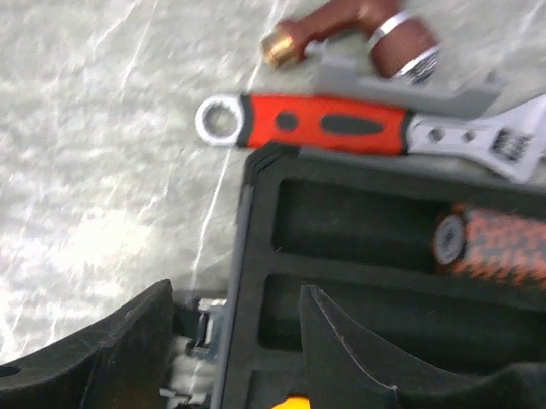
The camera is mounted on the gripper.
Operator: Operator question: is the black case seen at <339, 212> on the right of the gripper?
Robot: Yes.
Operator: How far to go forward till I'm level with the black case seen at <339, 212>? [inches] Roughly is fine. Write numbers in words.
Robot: Four inches.
